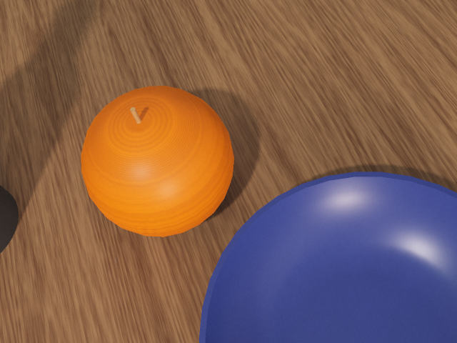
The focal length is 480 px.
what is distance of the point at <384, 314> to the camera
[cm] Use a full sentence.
The camera sees the point at <384, 314> at a depth of 24.6 centimeters.
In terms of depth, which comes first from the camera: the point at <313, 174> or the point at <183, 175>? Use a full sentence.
Comparing the point at <313, 174> with the point at <183, 175>, the nearer to the camera is the point at <183, 175>.
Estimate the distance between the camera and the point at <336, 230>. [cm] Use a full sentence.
The point at <336, 230> is at a depth of 26.4 centimeters.
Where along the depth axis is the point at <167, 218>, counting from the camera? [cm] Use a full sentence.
The depth of the point at <167, 218> is 24.0 centimeters.
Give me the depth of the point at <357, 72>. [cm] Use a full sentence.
Along the camera's viewing axis, the point at <357, 72> is 32.9 centimeters out.
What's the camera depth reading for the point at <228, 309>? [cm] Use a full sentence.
The z-distance from the camera to the point at <228, 309> is 24.0 centimeters.
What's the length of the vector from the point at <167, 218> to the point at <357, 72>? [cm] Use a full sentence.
The estimated distance from the point at <357, 72> to the point at <167, 218> is 17.5 centimeters.
